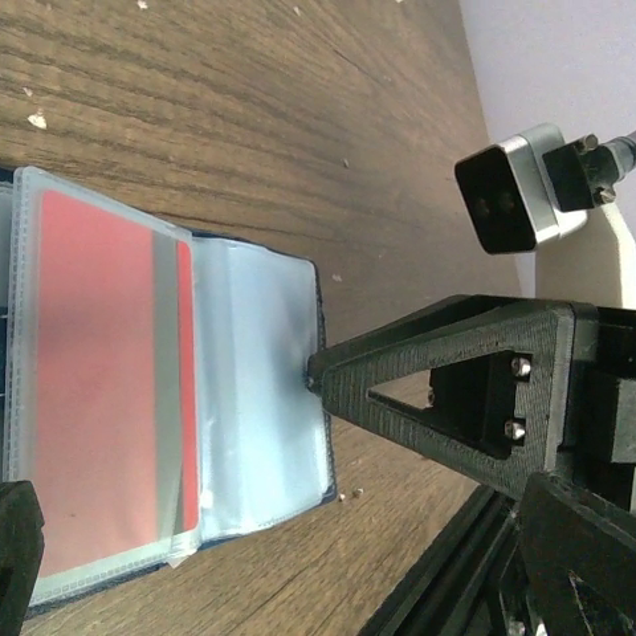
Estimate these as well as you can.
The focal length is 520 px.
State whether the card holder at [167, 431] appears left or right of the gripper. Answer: Left!
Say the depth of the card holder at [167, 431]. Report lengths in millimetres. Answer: Its depth is about 143 mm.
